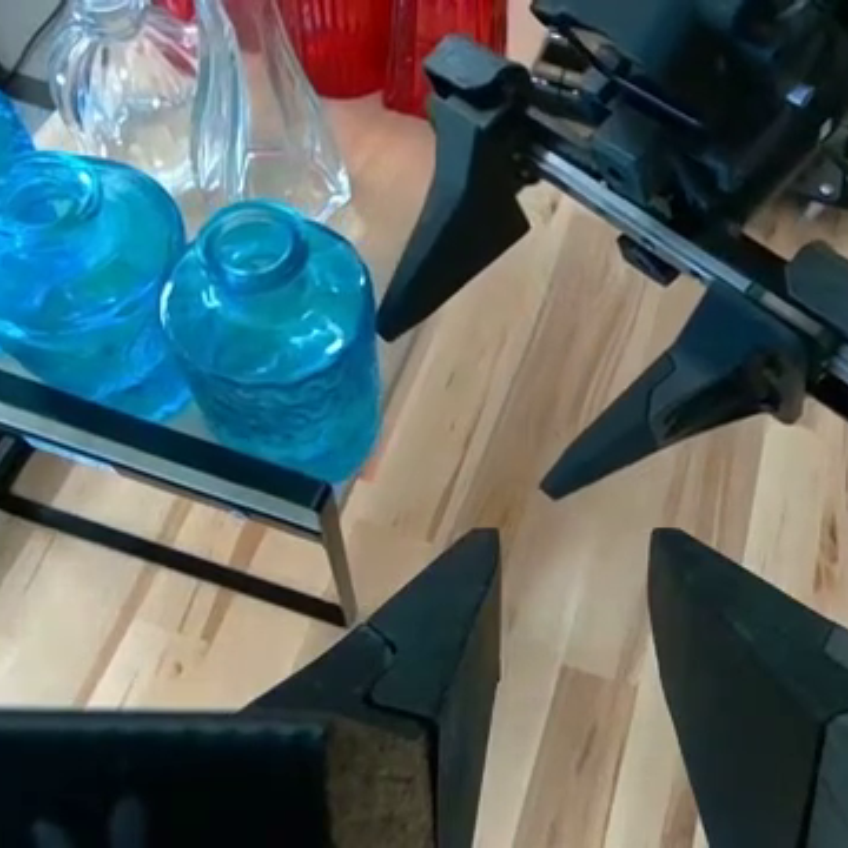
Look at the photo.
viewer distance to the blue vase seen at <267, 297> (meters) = 0.21
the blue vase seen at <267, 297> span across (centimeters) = 6
